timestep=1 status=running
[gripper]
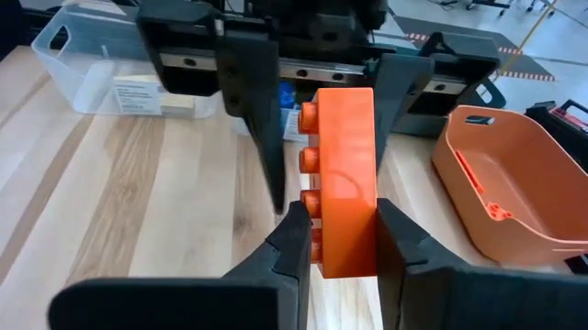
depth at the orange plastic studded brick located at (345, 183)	9.8 centimeters
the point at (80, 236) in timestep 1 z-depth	27.2 centimeters
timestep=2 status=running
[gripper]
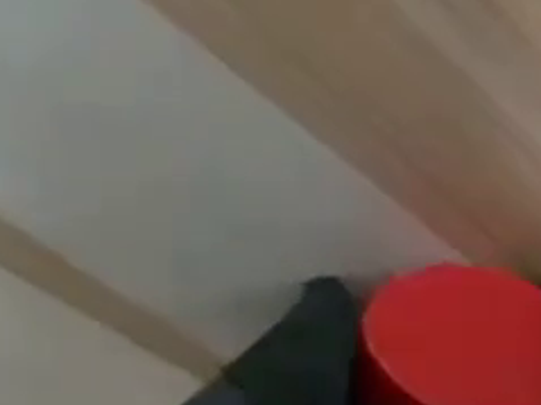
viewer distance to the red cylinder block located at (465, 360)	8.3 centimeters
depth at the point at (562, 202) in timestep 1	37.3 centimeters
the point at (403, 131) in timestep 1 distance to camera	46.6 centimeters
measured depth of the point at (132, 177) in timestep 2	9.8 centimeters
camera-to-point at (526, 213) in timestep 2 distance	10.0 centimeters
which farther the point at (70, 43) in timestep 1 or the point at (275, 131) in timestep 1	the point at (70, 43) in timestep 1
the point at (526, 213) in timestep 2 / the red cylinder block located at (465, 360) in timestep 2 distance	2.8 centimeters
